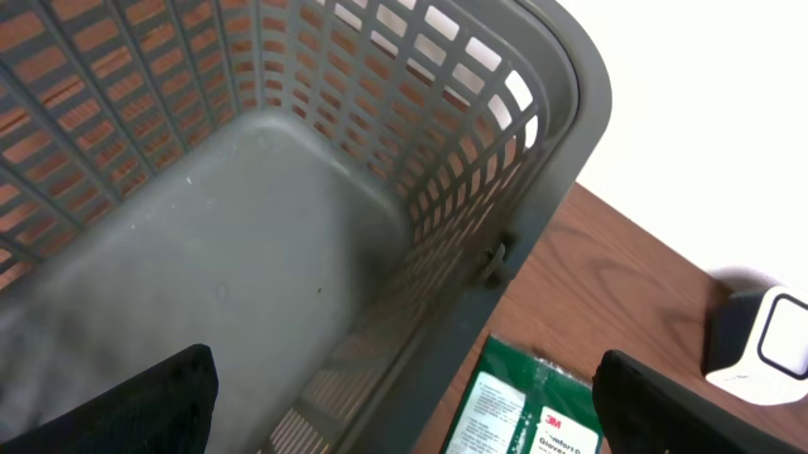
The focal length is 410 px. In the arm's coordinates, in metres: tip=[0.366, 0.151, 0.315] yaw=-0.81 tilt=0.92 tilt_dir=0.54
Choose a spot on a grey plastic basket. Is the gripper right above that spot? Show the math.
Grey plastic basket: pixel (385, 124)
Where the gripper would land: (309, 401)
Error right in the picture ≈ 0.038 m
Error up in the picture ≈ 0.236 m
Picture right, in the arm's axes = (cos(yaw), sin(yaw)) = (cos(-0.81), sin(-0.81)) = (0.689, -0.724)
Picture up, in the arm's axes = (-sin(yaw), cos(yaw)) = (0.724, 0.689)
Move = error right × picture right + error up × picture up = 0.038 × (0.689, -0.724) + 0.236 × (0.724, 0.689) = (0.197, 0.135) m
Goal = tip + move = (0.366, 0.151) + (0.197, 0.135) = (0.563, 0.286) m
Distance to move = √(0.197² + 0.135²) = 0.239 m
Lined up (within 0.02 m)? 0.239 ≥ 0.02, so no
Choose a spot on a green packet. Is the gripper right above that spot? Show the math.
Green packet: pixel (525, 414)
Where the gripper would land: (309, 401)
Error right in the picture ≈ 0.209 m
Error up in the picture ≈ -0.008 m
Picture right, in the arm's axes = (cos(yaw), sin(yaw)) = (cos(-0.81), sin(-0.81)) = (0.689, -0.724)
Picture up, in the arm's axes = (-sin(yaw), cos(yaw)) = (0.724, 0.689)
Move = error right × picture right + error up × picture up = 0.209 × (0.689, -0.724) + (-0.008) × (0.724, 0.689) = (0.138, -0.157) m
Goal = tip + move = (0.366, 0.151) + (0.138, -0.157) = (0.504, -0.006) m
Distance to move = √(0.138² + (-0.157)²) = 0.209 m
Lined up (within 0.02 m)? 0.209 ≥ 0.02, so no
